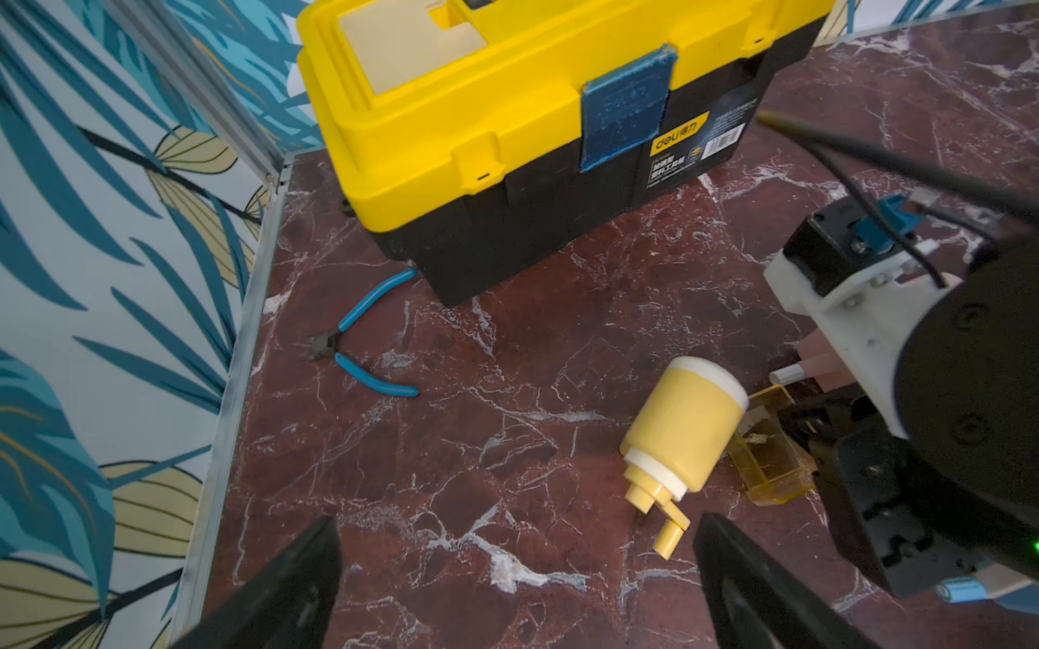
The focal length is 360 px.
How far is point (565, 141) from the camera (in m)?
0.229
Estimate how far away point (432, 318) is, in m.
0.342
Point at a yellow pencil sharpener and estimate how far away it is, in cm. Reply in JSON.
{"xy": [683, 427], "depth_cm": 19.9}
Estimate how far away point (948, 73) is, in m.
0.395
